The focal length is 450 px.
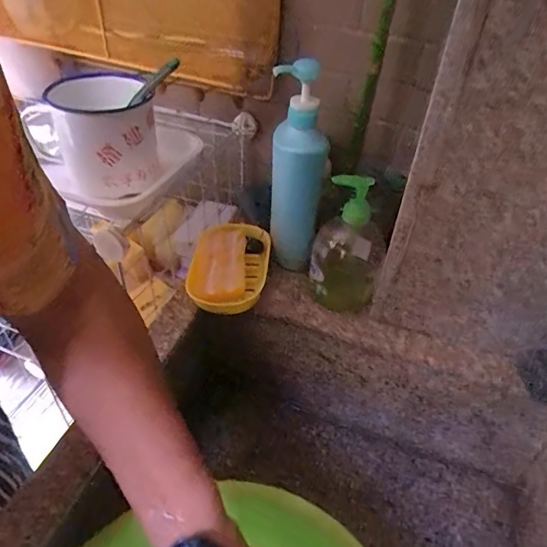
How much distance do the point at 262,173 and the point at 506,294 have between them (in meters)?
0.375

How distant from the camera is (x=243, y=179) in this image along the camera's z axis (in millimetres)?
699

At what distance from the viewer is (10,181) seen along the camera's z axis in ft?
0.786

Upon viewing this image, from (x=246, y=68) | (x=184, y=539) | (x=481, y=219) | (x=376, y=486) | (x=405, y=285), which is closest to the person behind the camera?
(x=184, y=539)

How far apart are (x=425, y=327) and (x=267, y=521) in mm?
278

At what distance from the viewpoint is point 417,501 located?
0.618 metres

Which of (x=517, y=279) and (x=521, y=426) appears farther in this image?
(x=521, y=426)

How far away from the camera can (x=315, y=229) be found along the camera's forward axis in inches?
22.39

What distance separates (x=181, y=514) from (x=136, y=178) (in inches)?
12.86

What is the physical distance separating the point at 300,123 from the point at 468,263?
9.19 inches

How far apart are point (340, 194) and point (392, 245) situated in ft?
0.272

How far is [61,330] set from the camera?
0.323 metres

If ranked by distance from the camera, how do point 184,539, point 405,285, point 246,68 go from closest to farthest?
1. point 184,539
2. point 405,285
3. point 246,68

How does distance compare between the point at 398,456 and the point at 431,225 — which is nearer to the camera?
the point at 431,225

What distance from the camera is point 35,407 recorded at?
100.2 centimetres

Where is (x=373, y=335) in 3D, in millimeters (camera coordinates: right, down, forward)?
(118, 73, 529)

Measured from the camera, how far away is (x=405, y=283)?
0.512 metres

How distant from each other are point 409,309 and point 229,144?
0.364 metres

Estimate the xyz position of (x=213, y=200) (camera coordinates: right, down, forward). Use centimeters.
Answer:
(-9.9, -12.0, 73.9)

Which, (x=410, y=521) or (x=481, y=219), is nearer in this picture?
(x=481, y=219)

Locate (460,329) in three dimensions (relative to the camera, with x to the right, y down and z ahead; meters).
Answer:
(0.215, 0.064, 0.514)

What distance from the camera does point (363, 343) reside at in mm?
537

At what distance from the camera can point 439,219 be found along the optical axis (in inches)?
17.56
